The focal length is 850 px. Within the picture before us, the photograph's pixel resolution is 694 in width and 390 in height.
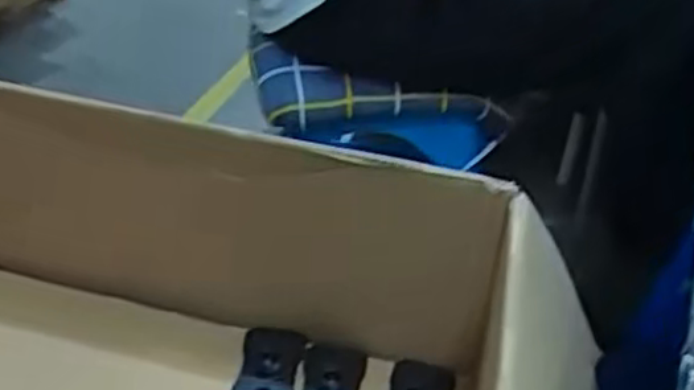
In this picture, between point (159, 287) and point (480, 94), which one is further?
point (480, 94)

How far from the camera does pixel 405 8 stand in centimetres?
88.1

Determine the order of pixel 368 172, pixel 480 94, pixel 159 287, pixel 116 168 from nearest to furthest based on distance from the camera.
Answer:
pixel 368 172 < pixel 116 168 < pixel 159 287 < pixel 480 94

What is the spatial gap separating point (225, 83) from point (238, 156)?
3.692ft

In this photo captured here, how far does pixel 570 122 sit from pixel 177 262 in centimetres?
95.2

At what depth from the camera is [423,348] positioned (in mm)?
861

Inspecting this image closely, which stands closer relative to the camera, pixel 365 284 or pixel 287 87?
pixel 365 284

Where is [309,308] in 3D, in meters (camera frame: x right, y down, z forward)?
(-0.038, 0.115, 0.866)

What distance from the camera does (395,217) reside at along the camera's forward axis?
2.478 ft

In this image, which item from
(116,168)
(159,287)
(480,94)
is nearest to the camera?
(116,168)

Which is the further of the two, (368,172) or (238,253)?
(238,253)

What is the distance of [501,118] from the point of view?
1114 millimetres

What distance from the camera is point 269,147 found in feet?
2.42

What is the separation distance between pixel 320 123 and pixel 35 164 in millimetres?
388

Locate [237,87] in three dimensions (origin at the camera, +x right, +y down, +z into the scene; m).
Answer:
(-0.236, -0.230, 1.834)

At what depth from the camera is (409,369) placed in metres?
0.85

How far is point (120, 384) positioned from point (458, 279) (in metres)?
0.33

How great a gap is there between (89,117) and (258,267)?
0.716ft

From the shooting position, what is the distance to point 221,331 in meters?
0.87

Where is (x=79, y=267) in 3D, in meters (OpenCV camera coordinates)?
(-0.279, 0.076, 0.893)

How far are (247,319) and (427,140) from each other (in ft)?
1.24

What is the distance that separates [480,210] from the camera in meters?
0.72

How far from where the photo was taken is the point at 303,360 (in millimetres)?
830
